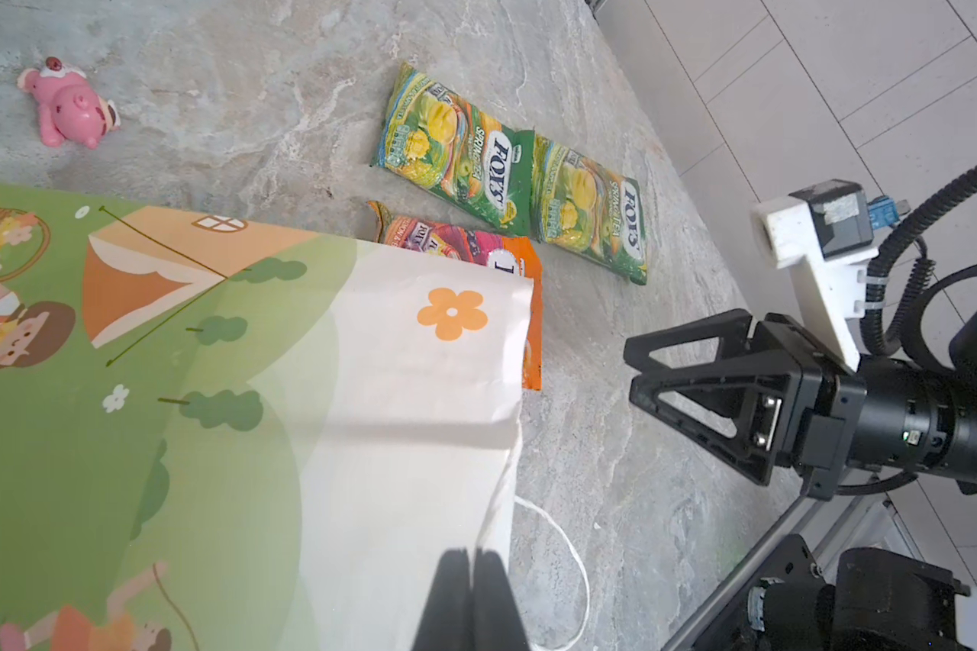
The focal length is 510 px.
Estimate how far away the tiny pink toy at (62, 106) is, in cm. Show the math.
Real span: about 4.2 cm
Endpoints: (40, 127), (88, 84)
Span in pixels = sqrt((88 - 40)^2 + (127 - 84)^2) = 64 px
Distance = focal length * real span / span in pixels = 510 * 4.2 / 64 = 33.5 cm
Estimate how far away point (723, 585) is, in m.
0.483
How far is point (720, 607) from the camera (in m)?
0.466
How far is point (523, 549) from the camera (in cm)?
40.2
